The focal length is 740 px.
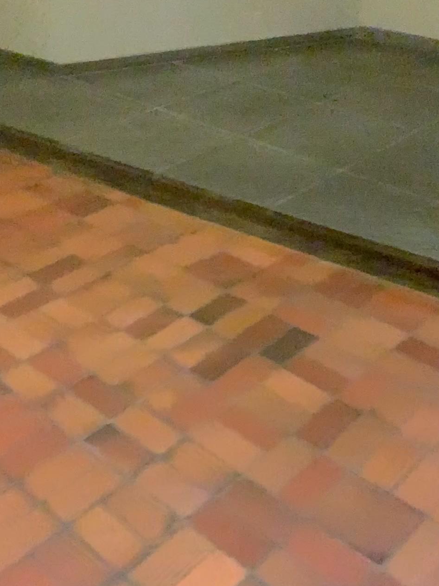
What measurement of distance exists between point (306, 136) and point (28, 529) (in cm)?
225

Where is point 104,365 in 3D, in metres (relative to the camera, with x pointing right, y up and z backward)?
(-0.35, -0.22, -2.22)

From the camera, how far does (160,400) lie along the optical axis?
2090mm

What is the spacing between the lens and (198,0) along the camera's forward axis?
13.8ft

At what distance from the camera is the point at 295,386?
2.13 meters

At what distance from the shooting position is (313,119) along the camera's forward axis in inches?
140

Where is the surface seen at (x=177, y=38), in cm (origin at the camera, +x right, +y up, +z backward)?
(-24, 142, -424)

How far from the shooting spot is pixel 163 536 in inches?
66.4

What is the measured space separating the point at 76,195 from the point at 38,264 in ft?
1.87

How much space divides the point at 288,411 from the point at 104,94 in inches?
94.5

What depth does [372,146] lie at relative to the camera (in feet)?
10.7

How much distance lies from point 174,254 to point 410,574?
1.54 meters

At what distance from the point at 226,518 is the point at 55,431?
0.55m

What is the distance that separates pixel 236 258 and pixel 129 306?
489mm

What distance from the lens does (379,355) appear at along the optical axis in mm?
2253

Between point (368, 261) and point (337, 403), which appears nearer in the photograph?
point (337, 403)

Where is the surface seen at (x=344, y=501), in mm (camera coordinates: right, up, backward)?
(306, -509, -1771)

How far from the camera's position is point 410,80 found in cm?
407

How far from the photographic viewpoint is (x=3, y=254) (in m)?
2.80
